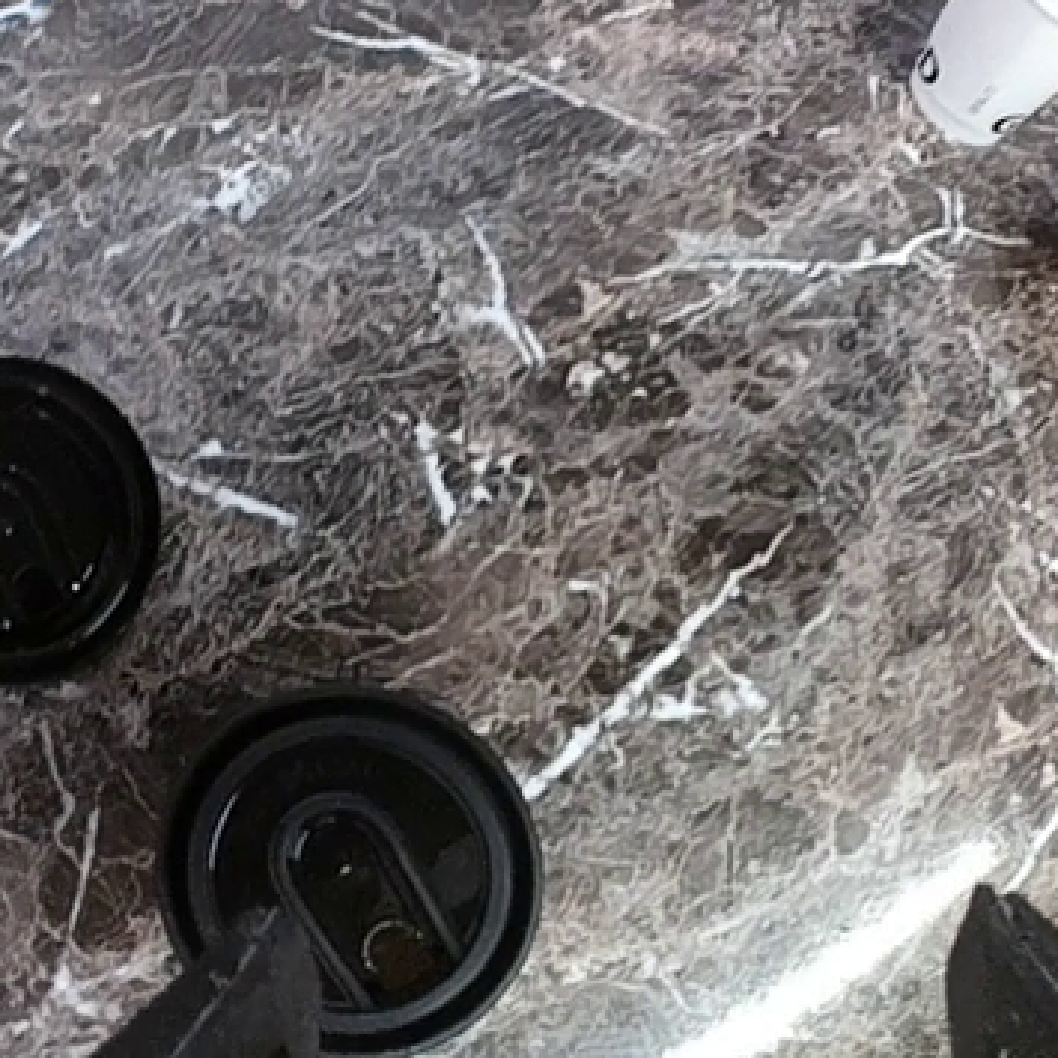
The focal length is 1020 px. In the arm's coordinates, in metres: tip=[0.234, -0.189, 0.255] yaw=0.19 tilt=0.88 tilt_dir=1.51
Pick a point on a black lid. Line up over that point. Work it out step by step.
Black lid: pixel (4, 505)
Going straight down, the gripper lands at: (469, 905)
Error right in the image ≈ -0.130 m
Error up in the image ≈ 0.094 m
Image right, in the arm's axes = (cos(yaw), sin(yaw)) = (cos(0.19), sin(0.19)) = (0.982, 0.189)
Image up, in the arm's axes = (-sin(yaw), cos(yaw)) = (-0.189, 0.982)
Move = error right * image right + error up * image up = -0.130 * (0.982, 0.189) + 0.094 * (-0.189, 0.982) = (-0.145, 0.068) m
New position = tip + move = (0.234, -0.189) + (-0.145, 0.068) = (0.089, -0.121) m
Length of the move = sqrt((-0.145)^2 + 0.068^2) = 0.160 m
Already lined up (within 0.02 m)? 0.160 >= 0.02, so no
